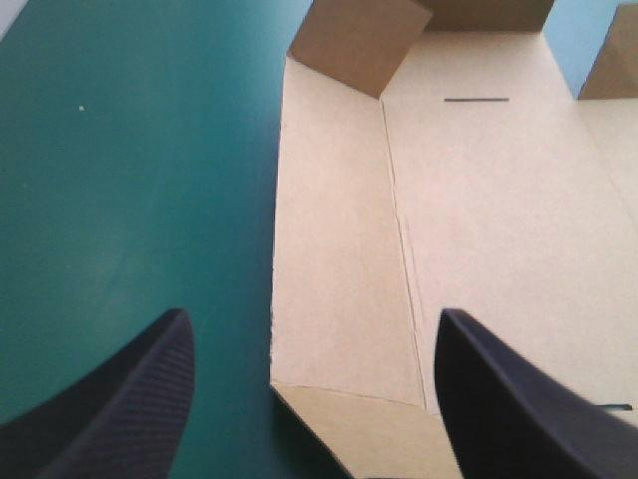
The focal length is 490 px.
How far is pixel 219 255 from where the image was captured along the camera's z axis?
0.341 metres

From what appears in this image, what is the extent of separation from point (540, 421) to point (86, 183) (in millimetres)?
373

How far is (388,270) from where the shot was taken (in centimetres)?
33.8

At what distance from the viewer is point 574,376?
30.0 centimetres

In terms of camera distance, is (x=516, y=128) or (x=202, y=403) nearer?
(x=202, y=403)

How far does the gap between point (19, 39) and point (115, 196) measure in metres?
0.248

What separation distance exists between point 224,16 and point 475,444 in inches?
21.06

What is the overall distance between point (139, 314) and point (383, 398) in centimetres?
15.7

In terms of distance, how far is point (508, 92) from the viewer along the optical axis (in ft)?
1.570

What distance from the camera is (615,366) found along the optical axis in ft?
1.003

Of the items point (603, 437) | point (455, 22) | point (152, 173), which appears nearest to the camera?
point (603, 437)

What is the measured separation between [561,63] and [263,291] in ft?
1.315

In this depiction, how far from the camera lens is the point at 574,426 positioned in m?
0.071

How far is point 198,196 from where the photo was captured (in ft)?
1.230

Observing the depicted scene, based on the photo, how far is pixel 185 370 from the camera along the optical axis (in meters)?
0.110

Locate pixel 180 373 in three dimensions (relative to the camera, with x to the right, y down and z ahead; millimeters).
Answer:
(-29, 34, 107)

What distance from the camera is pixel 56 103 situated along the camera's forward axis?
43.6 cm

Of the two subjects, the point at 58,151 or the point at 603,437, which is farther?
the point at 58,151

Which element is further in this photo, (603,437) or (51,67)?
(51,67)

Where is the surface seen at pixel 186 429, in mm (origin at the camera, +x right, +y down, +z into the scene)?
(-70, 117, 270)

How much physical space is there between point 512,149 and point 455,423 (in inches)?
14.44

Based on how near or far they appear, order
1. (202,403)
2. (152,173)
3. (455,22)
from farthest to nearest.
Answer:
(455,22) → (152,173) → (202,403)

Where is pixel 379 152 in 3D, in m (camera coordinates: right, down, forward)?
(0.054, -0.053, 0.413)
